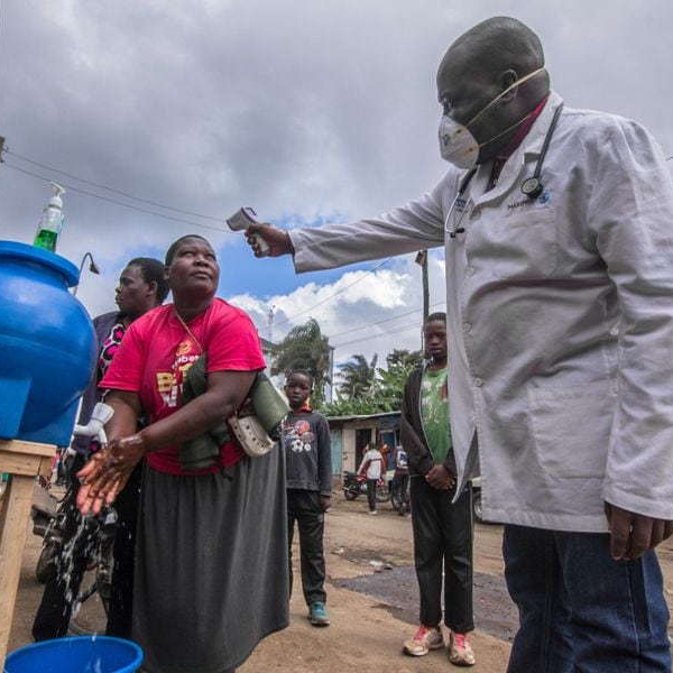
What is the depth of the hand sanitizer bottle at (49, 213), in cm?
194.8
